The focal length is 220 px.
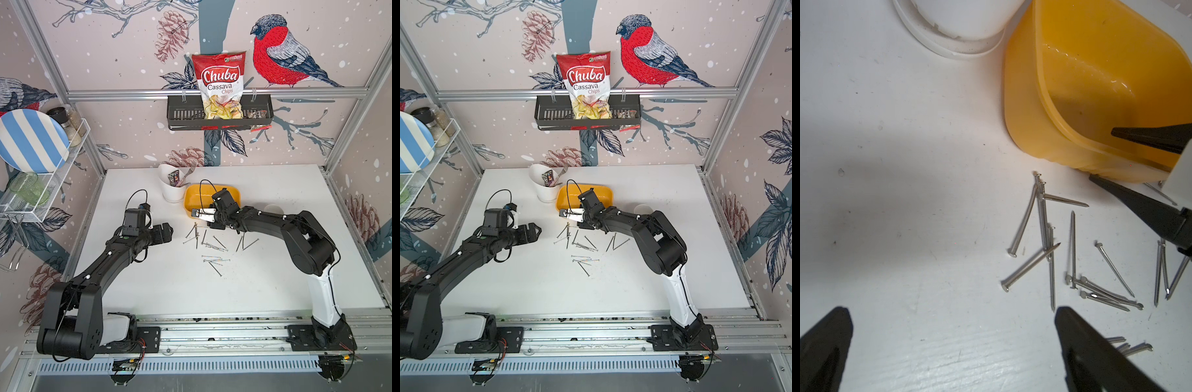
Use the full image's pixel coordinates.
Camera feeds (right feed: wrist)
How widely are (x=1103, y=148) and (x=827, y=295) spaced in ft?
0.750

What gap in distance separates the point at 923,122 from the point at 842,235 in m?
0.107

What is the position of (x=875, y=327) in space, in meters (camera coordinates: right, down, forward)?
(-0.084, 0.085, 0.140)

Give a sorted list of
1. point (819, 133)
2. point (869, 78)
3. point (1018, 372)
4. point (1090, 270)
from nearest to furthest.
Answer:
point (819, 133) < point (869, 78) < point (1018, 372) < point (1090, 270)

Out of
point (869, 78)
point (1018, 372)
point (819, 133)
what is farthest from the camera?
point (1018, 372)

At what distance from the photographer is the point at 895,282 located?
152 mm

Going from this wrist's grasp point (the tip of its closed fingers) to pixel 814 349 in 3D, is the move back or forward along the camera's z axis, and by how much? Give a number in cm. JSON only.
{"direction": "back", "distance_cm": 3.1}

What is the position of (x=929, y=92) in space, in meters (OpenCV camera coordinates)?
(-0.061, -0.088, 0.191)

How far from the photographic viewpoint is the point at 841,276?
0.134 metres

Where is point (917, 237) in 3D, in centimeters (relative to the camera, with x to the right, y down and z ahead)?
(-6.2, 3.1, 16.5)

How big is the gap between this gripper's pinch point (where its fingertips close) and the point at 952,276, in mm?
84

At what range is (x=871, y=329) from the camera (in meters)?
0.139

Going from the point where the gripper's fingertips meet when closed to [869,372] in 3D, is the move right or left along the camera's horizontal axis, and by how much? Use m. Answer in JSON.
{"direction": "left", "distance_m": 0.066}

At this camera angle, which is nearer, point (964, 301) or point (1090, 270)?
point (964, 301)

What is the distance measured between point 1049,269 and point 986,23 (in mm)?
211

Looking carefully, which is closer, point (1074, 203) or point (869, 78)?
point (869, 78)

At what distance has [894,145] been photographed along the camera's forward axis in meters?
0.167

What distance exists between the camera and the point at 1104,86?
32.7 cm

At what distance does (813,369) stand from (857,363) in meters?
0.090

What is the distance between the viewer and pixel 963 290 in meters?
0.179

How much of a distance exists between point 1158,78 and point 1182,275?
24.5 centimetres

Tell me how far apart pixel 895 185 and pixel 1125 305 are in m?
0.276

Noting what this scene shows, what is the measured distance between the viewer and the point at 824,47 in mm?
149

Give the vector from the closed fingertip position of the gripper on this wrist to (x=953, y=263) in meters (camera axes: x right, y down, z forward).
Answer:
(-0.018, 0.003, 0.083)

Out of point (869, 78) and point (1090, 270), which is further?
point (1090, 270)

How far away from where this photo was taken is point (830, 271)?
131 mm

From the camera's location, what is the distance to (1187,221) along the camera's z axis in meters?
0.200
